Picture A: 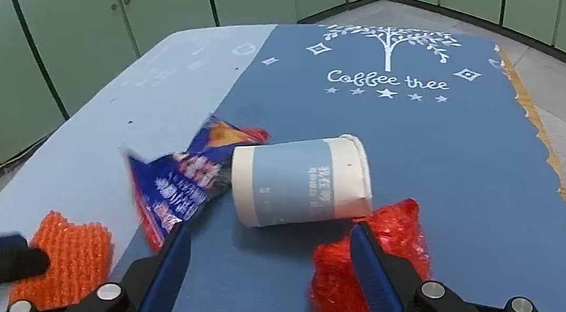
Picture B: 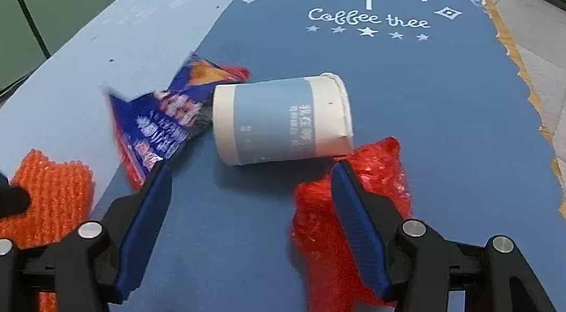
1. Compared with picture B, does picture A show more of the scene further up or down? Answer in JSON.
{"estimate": "up"}
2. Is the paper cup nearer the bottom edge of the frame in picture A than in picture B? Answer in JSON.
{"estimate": "yes"}
